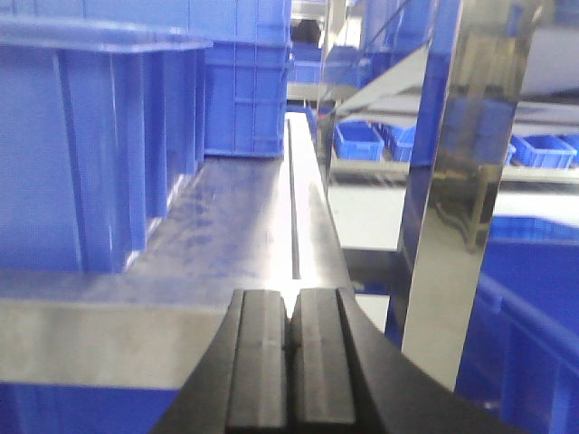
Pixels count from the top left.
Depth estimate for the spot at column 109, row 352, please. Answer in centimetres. 27.4 centimetres.
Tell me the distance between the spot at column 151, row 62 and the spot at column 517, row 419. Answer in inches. 16.9 inches.
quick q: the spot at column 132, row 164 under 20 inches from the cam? Yes.
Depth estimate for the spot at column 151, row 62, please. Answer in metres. 0.354 metres.
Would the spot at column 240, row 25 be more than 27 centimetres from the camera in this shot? Yes.
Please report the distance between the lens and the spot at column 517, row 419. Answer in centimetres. 39.5 centimetres.
